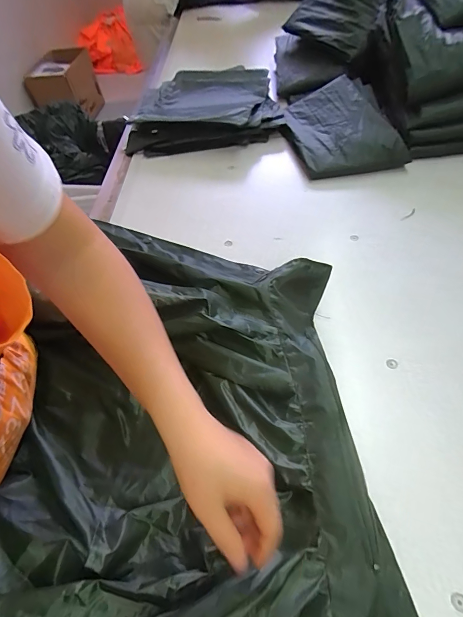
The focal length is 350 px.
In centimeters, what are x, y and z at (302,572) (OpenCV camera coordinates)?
(6.5, 24.0, 32.0)

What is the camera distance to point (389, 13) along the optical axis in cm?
81.1

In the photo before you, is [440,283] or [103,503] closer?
[103,503]

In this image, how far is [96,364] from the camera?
0.481 meters

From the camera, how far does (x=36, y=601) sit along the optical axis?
0.984 feet

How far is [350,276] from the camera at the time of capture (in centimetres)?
56.5

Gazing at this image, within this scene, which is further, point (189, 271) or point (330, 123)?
point (330, 123)

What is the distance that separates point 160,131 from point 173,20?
0.974 metres

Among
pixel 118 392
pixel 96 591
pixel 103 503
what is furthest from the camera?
pixel 118 392

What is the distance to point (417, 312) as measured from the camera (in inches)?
19.90

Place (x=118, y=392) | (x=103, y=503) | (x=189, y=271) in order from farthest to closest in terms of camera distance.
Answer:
(x=189, y=271) > (x=118, y=392) > (x=103, y=503)

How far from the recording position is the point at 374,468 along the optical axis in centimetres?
39.4

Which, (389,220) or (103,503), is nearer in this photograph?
(103,503)

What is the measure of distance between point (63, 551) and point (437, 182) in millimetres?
798

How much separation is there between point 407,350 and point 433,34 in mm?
705

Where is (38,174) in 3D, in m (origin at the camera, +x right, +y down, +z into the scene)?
(-0.150, -0.104, 0.274)

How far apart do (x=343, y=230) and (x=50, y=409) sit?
532 millimetres

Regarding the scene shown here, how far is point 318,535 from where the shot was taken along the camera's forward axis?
0.335 metres

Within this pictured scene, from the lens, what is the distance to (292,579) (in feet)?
1.045

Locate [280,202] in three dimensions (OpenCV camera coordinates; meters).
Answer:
(0.097, -0.212, 0.708)

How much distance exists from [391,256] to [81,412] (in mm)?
513

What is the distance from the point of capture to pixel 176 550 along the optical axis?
35.9 centimetres

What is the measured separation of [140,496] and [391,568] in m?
0.259
